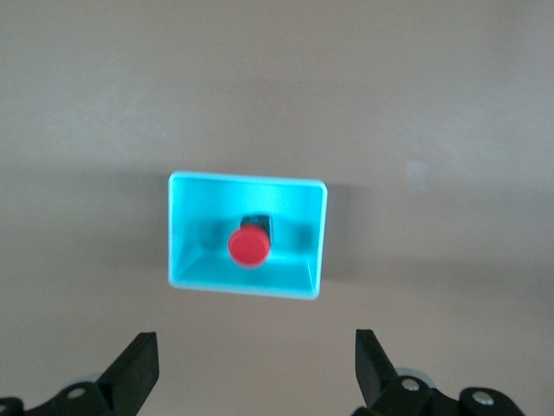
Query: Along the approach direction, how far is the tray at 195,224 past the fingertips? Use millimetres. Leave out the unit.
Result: 202
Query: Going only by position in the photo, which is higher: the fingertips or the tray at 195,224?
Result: The tray at 195,224.
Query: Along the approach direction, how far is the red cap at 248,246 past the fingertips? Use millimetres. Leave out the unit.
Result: 140
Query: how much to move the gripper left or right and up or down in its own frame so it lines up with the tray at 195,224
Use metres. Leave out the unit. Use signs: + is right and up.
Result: -0.081, 0.030
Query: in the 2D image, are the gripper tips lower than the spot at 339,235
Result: Yes.
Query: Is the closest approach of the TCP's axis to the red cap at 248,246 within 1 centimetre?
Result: No.
